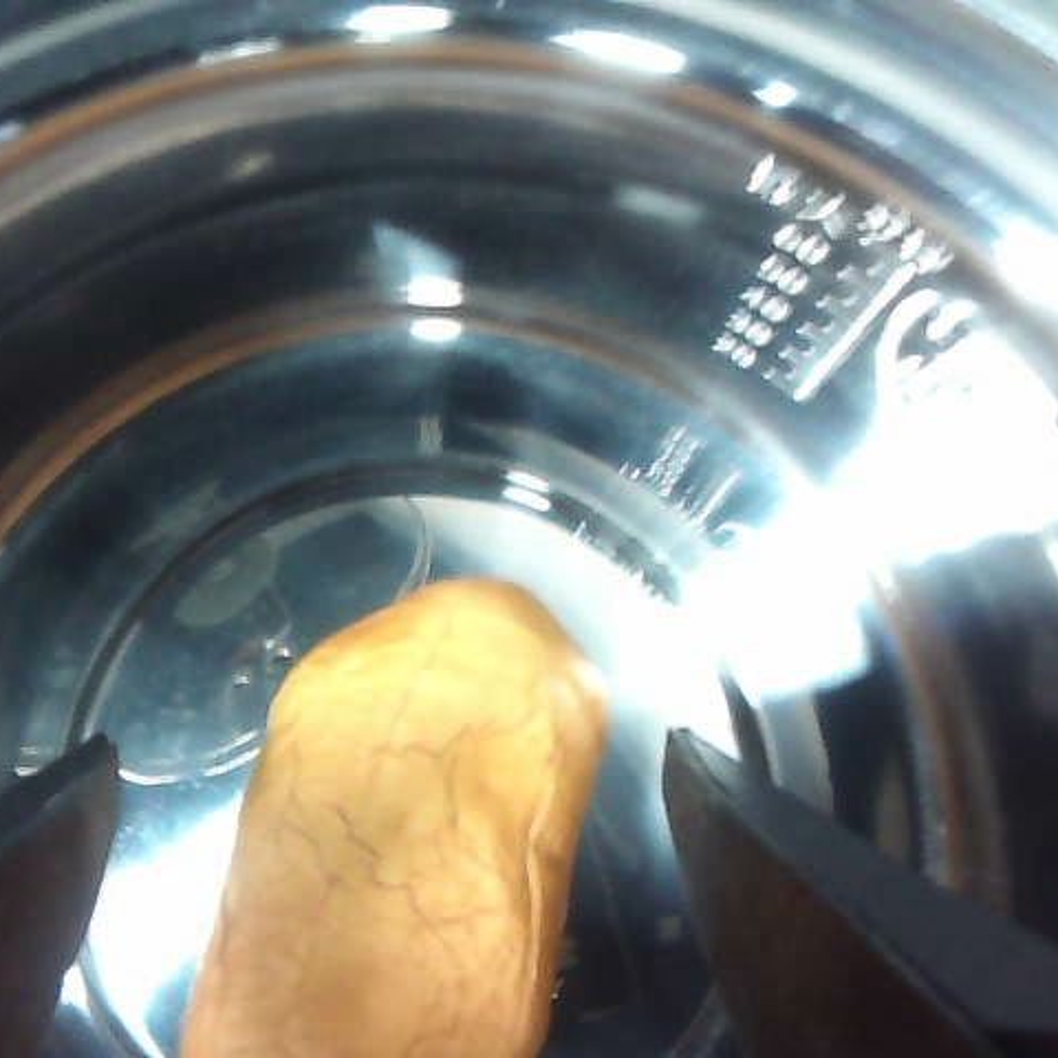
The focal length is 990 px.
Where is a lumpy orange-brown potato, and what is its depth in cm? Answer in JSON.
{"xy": [395, 904], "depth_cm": 12.0}
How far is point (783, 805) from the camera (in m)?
0.105
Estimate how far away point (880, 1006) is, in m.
0.081
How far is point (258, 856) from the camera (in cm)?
12.5
